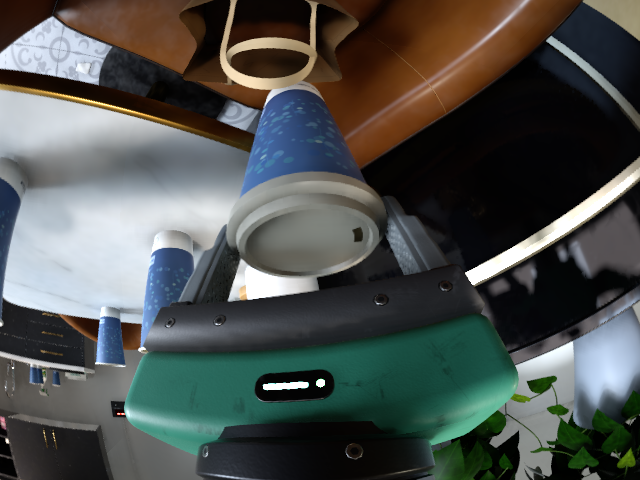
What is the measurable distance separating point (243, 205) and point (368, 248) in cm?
7.7

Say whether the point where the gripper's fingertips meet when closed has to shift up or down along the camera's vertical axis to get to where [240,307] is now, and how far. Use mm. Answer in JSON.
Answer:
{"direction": "down", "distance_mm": 33}

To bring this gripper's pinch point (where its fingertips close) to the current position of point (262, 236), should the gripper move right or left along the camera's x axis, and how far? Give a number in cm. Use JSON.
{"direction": "left", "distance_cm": 2.3}

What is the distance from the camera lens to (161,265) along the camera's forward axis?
10.65 inches

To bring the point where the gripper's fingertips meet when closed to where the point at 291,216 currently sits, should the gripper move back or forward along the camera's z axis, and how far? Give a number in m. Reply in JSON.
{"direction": "back", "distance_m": 0.044}

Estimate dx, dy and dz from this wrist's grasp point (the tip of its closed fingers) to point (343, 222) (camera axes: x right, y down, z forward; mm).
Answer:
(19, 3, -35)

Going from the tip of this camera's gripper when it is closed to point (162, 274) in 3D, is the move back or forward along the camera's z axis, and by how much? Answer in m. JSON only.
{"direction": "forward", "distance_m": 0.100}

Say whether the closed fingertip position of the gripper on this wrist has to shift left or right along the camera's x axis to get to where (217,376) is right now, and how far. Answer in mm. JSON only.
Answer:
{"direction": "left", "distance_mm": 19}

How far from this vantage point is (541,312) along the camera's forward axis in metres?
0.208

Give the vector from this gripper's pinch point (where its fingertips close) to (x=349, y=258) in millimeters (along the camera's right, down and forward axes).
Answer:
(27, 24, 1)

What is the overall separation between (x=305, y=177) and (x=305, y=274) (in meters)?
0.082

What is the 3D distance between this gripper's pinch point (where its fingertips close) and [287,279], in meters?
0.255

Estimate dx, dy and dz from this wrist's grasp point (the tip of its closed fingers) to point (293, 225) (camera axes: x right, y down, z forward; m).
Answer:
(-0.006, 0.004, -0.038)

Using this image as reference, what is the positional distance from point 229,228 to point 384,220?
83 mm

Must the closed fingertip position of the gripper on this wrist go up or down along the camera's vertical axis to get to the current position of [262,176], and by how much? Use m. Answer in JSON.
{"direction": "up", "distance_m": 0.020}

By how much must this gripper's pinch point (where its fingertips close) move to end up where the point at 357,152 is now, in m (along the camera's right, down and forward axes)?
(0.058, -0.107, 0.166)

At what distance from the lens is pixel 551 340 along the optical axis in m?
0.188

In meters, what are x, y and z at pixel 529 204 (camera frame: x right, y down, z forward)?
(0.257, -0.044, 0.237)

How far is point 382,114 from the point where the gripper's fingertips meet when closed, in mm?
207

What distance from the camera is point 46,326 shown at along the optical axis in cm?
103.7
